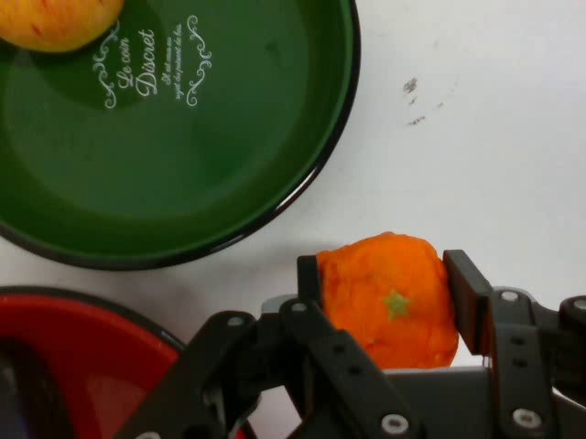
(1) At what distance from the camera does point (97, 197) appear?
1. 11.3 in
2. 40.1 in
3. 75.6 in
4. 21.3 in
Solution: 1
(2) Need depth of point (369, 102) from the camera.
1. 5.4 in
2. 11.7 in
3. 54.4 in
4. 25.2 in
Solution: 2
(3) Find the distance between point (2, 375) and the camera.
1. 20.8 in
2. 14.0 in
3. 9.4 in
Solution: 3
(4) How far does the camera sit from point (251, 212)?
1. 20.0 in
2. 10.2 in
Solution: 2
(5) Give me the range from the camera to point (18, 411).
1. 9.3 in
2. 16.9 in
Solution: 1
